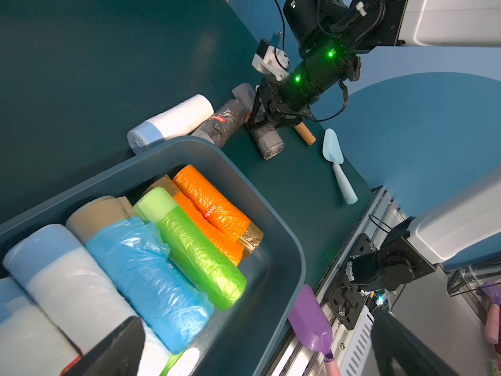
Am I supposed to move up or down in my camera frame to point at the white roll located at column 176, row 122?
up
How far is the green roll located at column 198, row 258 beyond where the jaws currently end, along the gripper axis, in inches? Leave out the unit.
5.0
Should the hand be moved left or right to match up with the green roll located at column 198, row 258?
left
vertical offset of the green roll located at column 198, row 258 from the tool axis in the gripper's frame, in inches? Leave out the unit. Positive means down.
3.4
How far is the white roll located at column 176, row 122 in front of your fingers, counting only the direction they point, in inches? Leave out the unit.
11.3
